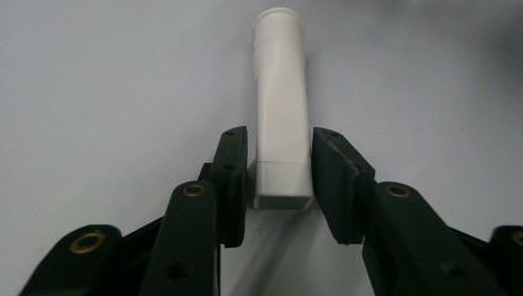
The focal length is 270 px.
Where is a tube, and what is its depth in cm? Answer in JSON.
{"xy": [280, 93], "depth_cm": 10.0}
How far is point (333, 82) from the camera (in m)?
0.14
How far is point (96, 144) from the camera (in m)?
0.12
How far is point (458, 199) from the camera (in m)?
0.11
